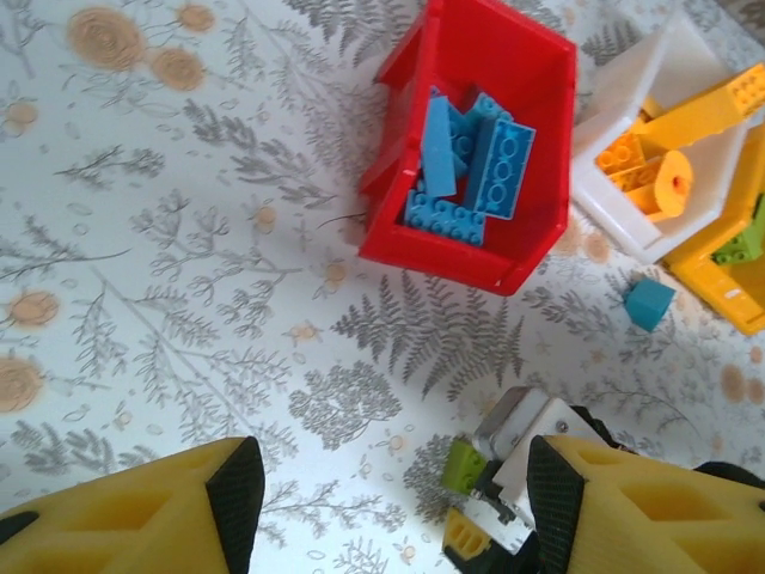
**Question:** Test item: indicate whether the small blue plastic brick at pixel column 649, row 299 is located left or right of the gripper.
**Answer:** right

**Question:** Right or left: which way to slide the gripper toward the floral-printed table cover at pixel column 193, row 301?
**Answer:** left

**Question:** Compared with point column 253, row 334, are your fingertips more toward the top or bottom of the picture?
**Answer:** bottom

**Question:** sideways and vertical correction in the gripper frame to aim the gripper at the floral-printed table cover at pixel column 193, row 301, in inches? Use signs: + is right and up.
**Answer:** (-4.6, -2.2)

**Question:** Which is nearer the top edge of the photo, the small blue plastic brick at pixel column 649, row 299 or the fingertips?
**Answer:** the small blue plastic brick at pixel column 649, row 299

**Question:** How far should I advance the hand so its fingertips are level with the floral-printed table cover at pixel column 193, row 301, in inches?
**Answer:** 6.8

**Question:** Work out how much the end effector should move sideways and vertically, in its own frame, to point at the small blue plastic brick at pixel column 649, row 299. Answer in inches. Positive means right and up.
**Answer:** (9.0, -4.5)

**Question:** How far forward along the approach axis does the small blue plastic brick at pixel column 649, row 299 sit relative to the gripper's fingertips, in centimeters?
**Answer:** 29.3

